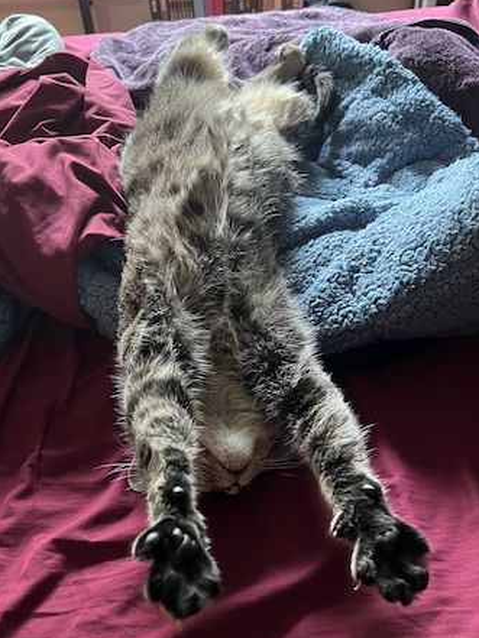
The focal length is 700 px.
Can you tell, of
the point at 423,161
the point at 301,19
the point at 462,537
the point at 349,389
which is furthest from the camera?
the point at 301,19

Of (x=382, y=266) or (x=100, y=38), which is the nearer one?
(x=382, y=266)

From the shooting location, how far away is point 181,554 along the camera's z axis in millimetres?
766

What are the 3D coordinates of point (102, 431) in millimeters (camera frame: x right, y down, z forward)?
(-205, 168, 1034)

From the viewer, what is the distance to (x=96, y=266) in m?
1.17

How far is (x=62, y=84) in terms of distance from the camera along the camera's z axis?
4.62 feet

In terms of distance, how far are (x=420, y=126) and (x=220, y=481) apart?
0.75 m

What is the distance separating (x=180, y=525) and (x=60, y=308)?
1.53 ft

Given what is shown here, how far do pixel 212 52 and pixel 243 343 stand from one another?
831mm

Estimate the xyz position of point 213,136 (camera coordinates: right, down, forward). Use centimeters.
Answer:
(-5, -35, 134)

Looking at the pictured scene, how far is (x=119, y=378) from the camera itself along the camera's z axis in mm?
1062

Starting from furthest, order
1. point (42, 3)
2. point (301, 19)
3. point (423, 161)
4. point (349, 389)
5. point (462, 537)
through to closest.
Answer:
point (42, 3)
point (301, 19)
point (423, 161)
point (349, 389)
point (462, 537)

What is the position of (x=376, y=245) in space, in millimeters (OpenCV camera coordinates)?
(217, -116, 1105)

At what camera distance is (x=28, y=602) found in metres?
0.83

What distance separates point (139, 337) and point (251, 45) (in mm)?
999

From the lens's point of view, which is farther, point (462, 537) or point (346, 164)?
point (346, 164)

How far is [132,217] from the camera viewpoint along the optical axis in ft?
4.04

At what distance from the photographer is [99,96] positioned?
4.97 ft

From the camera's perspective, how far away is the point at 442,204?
1066 millimetres

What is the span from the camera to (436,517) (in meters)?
0.91

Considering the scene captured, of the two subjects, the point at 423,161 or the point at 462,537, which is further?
the point at 423,161

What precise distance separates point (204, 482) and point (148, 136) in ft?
2.39

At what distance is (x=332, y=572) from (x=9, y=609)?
388 mm
